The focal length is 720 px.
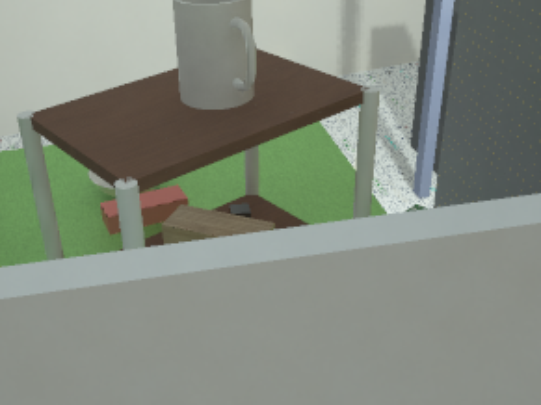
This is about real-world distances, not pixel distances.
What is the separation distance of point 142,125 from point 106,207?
29.1cm

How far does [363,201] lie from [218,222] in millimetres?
177

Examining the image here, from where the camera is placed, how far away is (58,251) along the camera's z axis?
86.9cm

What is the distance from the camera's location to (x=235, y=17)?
74.2 cm

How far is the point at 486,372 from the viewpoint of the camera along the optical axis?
32.1 cm

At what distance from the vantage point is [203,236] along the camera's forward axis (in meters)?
0.866

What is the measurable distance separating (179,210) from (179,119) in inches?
6.95

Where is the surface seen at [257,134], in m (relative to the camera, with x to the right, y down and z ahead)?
(-0.013, -0.069, 0.734)

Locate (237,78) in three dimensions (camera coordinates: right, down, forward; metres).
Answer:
(-0.036, -0.131, 0.772)

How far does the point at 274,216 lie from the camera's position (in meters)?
1.017

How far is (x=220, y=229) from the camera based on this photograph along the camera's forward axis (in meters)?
0.871

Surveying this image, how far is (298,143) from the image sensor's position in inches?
49.06

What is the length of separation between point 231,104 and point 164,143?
4.19 inches

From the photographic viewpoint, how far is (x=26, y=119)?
30.55 inches

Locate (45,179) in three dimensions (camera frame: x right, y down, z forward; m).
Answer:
(-0.260, -0.027, 0.819)

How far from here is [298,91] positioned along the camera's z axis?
0.822 m
